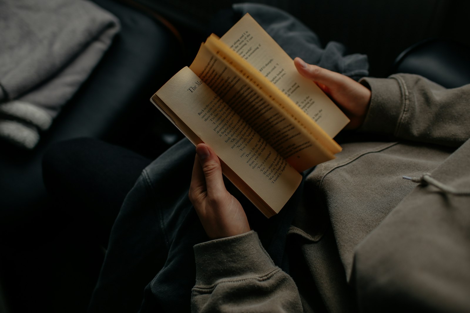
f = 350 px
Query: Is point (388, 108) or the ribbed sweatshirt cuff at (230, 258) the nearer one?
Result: The ribbed sweatshirt cuff at (230, 258) is closer to the camera.
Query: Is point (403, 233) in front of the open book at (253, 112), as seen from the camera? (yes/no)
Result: yes
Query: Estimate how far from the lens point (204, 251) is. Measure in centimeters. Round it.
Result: Looks like 41cm.
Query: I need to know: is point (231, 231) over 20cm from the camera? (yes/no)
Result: yes
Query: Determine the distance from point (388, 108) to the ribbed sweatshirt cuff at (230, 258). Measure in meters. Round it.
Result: It comes to 0.29m.
